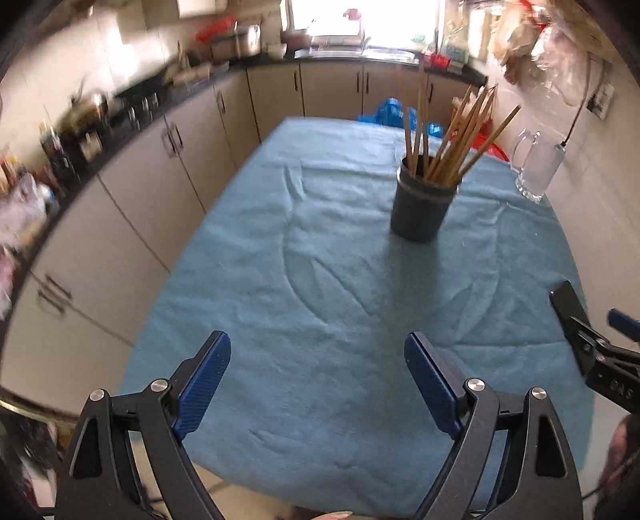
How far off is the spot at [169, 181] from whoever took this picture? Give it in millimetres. 890
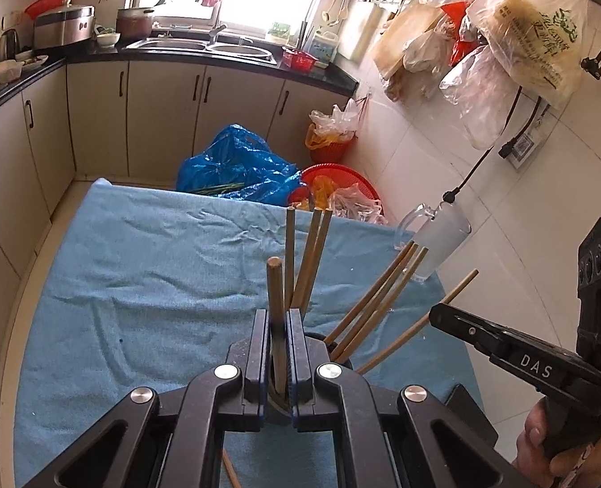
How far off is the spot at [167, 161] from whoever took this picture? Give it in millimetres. 1300
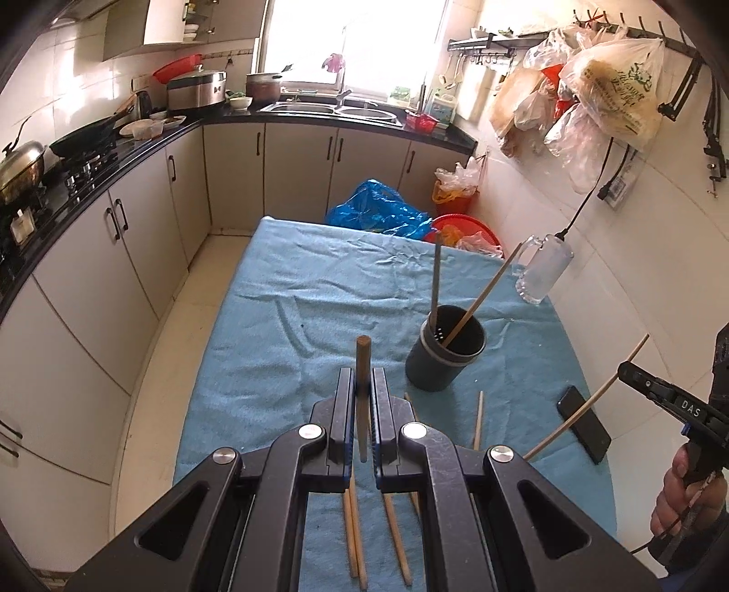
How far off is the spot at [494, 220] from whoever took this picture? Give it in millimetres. 1079
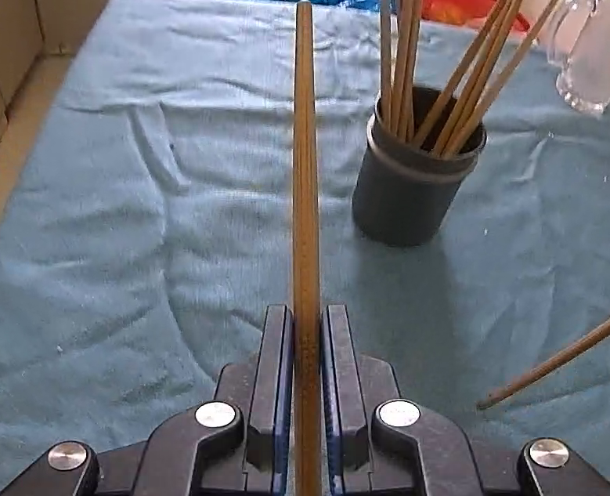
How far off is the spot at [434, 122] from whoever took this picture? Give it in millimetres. 336
